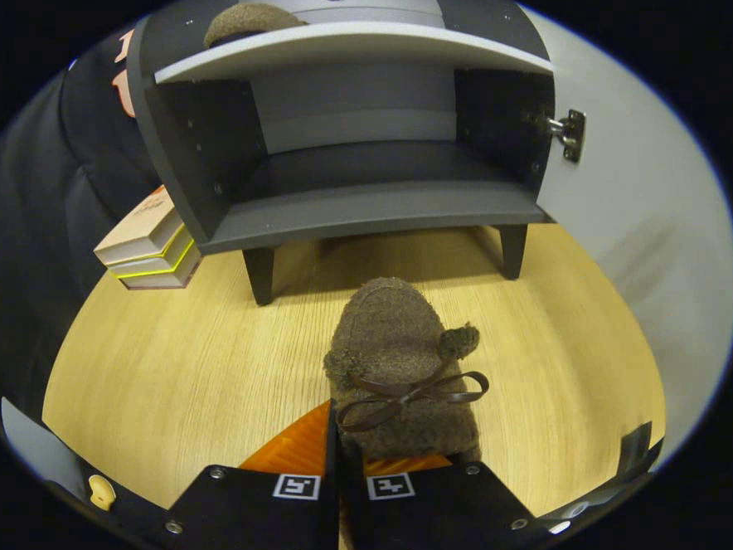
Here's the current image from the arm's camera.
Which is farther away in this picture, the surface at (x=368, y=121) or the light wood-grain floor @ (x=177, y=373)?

The surface at (x=368, y=121)

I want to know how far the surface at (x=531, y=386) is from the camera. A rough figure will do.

19 cm

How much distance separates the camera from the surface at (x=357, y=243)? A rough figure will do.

38 cm

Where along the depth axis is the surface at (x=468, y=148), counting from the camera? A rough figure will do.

36 cm

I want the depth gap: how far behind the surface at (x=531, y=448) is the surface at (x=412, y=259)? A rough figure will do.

20 cm

